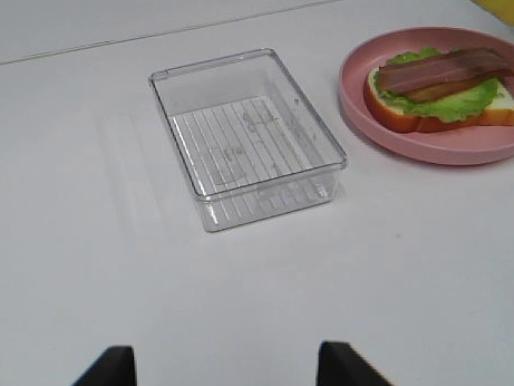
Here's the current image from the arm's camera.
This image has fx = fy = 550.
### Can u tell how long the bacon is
Around 13.0 cm.

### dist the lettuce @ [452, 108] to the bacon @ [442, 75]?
Around 4.1 cm.

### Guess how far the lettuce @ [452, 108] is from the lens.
Around 53.1 cm.

